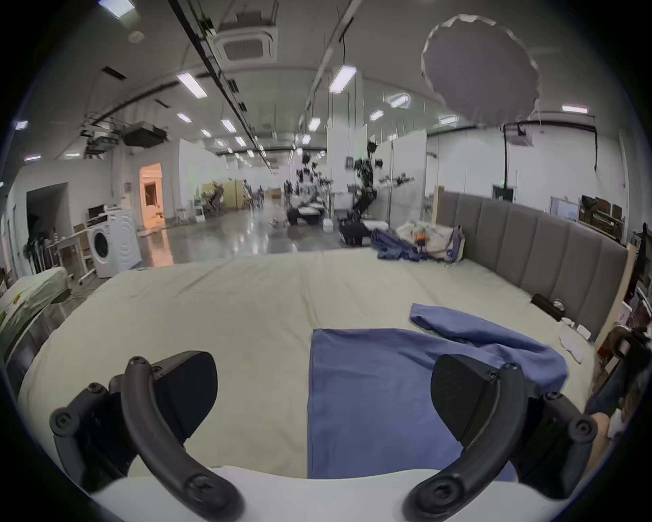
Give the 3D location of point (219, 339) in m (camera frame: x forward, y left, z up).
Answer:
(0.387, 0.251, -0.183)

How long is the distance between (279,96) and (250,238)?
591.2 centimetres

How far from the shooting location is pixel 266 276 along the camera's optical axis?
70.9cm

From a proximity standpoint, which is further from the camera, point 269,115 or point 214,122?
point 269,115

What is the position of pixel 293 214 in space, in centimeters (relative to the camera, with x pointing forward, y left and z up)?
(396.0, 68.2, 100.5)

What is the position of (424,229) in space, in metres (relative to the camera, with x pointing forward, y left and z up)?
(0.938, -0.527, 0.173)

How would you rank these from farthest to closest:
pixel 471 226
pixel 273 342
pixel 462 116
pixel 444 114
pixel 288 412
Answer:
pixel 444 114
pixel 462 116
pixel 471 226
pixel 273 342
pixel 288 412

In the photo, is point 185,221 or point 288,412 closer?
point 288,412

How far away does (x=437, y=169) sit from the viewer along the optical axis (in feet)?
24.856

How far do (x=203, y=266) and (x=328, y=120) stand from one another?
642.2cm

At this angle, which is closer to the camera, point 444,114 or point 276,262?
point 276,262

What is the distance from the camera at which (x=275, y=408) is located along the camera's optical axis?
246 mm

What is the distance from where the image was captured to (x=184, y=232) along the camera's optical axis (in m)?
4.011

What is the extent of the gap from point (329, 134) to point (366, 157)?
3.871 m

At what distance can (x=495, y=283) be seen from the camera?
0.609 meters

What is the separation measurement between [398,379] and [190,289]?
0.701 metres

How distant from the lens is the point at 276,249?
8.864 feet

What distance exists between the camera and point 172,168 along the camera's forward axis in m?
4.700

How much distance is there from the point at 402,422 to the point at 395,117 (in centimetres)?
927.5

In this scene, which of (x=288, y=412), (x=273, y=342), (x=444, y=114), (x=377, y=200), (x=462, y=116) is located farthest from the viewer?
(x=444, y=114)

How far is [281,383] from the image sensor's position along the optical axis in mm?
296

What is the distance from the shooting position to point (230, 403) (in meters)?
0.241

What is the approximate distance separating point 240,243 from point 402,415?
330.3cm
